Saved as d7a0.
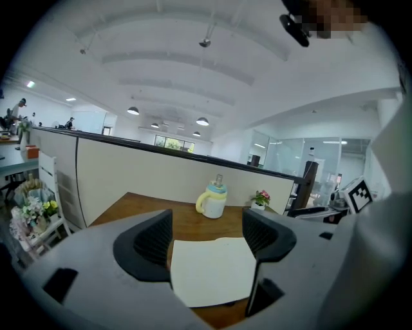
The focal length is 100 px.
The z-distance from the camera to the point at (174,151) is 0.520 m.
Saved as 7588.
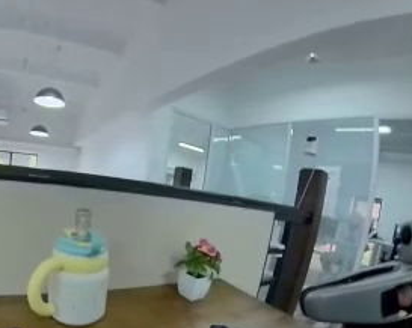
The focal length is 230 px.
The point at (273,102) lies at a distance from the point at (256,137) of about 0.655 m.
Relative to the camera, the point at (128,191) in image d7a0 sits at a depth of 0.459 m.
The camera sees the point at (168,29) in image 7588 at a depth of 3.040 m.
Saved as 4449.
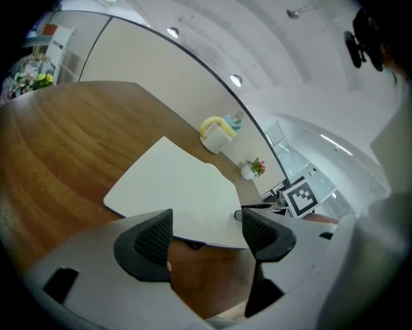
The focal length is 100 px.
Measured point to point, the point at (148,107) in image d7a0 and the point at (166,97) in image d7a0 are 1.410 m apart.
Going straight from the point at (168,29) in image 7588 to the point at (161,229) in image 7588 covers 3.198 m.
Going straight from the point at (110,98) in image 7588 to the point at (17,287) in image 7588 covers 4.374 m.
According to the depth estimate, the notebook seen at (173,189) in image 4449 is 0.154 m from the camera.
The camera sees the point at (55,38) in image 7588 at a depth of 3.235 m.
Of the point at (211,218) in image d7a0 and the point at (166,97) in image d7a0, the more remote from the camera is the point at (166,97) in image d7a0.
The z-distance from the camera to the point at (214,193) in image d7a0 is 0.430 m.
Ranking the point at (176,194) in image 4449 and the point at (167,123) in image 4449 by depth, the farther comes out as the point at (167,123) in image 4449.
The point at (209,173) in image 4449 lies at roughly 0.270 m from the camera.
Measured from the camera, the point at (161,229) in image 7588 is 0.580 m away.
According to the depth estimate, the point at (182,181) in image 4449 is 0.180 m from the camera.
